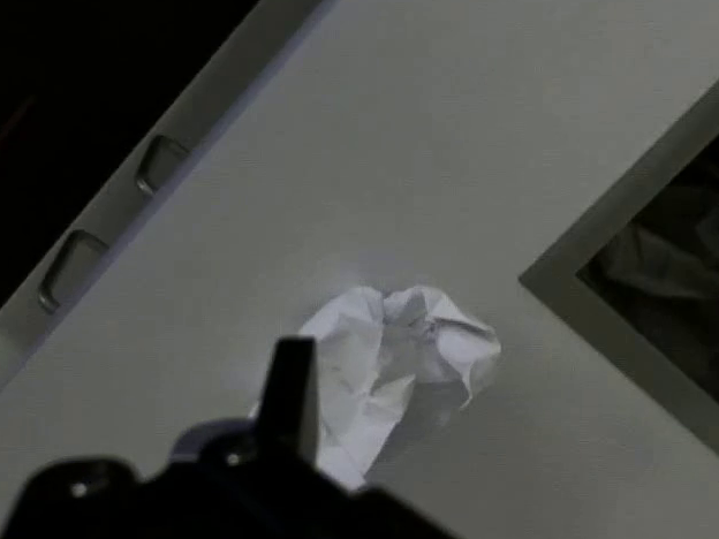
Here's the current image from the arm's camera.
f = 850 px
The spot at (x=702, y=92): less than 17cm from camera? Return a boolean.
False

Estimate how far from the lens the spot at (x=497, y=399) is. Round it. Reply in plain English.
The depth of the spot at (x=497, y=399) is 38cm.

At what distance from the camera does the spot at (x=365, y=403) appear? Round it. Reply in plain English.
The spot at (x=365, y=403) lies at roughly 32cm from the camera.

